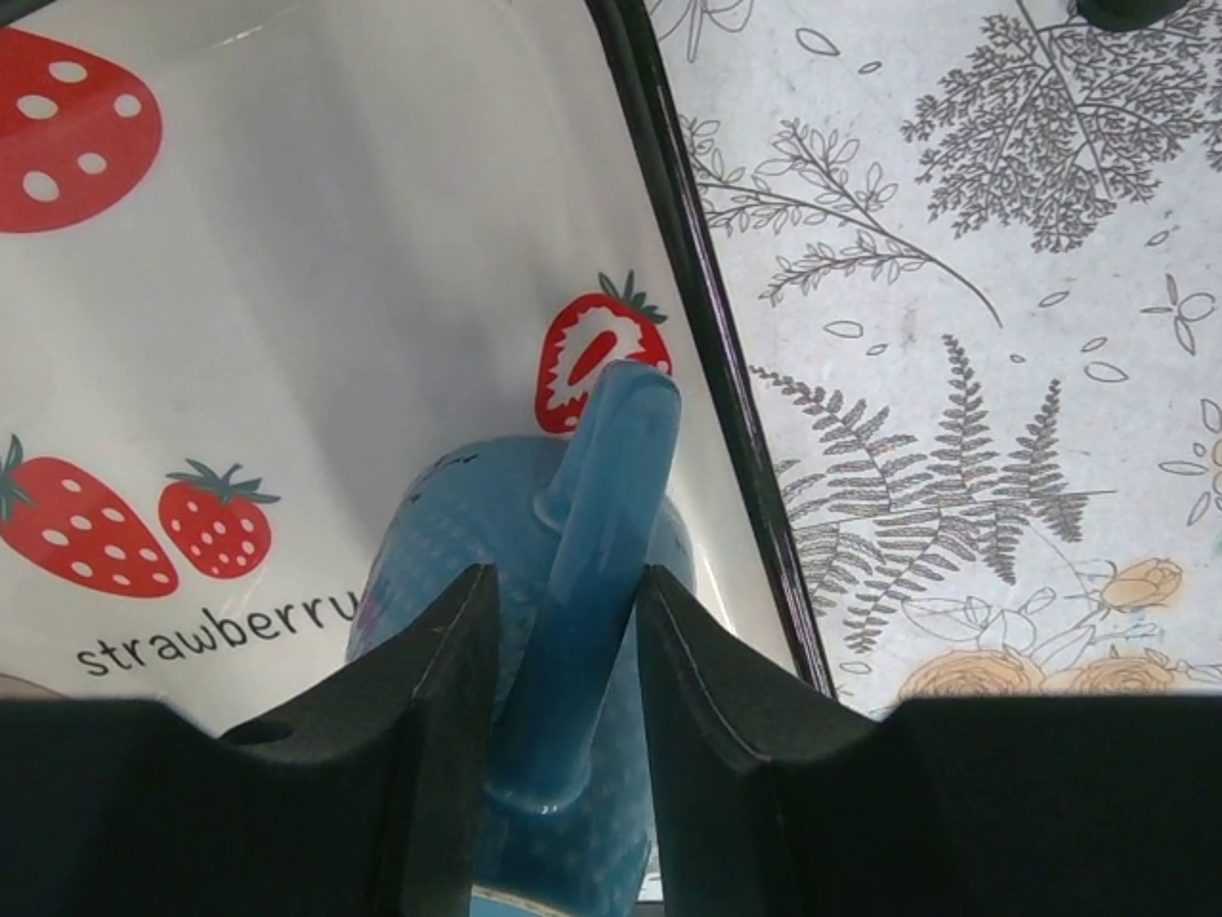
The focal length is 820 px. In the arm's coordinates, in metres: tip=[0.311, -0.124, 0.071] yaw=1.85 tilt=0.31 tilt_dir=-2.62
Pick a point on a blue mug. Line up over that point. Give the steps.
Blue mug: pixel (531, 505)
Spot straight below the gripper: (572, 570)
Error right in the picture ≈ -0.009 m
Error up in the picture ≈ 0.005 m
Picture right, in the arm's axes = (cos(yaw), sin(yaw)) = (cos(1.85), sin(1.85)) = (-0.276, 0.961)
Picture up, in the arm's axes = (-sin(yaw), cos(yaw)) = (-0.961, -0.276)
Move = error right × picture right + error up × picture up = -0.009 × (-0.276, 0.961) + 0.005 × (-0.961, -0.276) = (-0.002, -0.010) m
Goal = tip + move = (0.311, -0.124) + (-0.002, -0.010) = (0.309, -0.134) m
Length of the move = √((-0.002)² + (-0.010)²) = 0.010 m
Lined up to begin with (within 0.02 m)? 0.010 < 0.02, so yes
